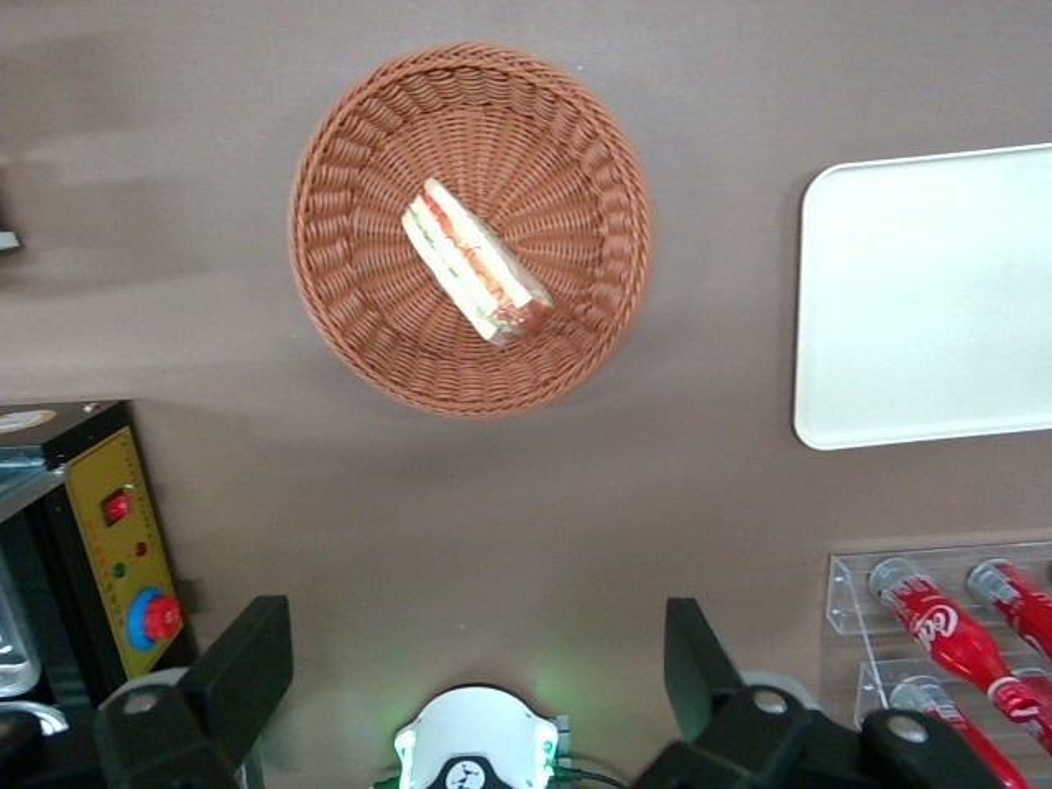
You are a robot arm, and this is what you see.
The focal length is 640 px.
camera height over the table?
58.0 centimeters
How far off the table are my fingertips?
44.3 centimeters
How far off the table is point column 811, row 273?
0.0 centimeters
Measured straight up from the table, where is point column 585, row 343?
4.1 centimeters
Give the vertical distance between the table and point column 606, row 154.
4.9 centimeters
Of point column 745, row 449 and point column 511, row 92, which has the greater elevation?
point column 511, row 92
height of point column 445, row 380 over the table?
3.0 centimeters
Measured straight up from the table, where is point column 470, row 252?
9.0 centimeters
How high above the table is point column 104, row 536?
9.0 centimeters
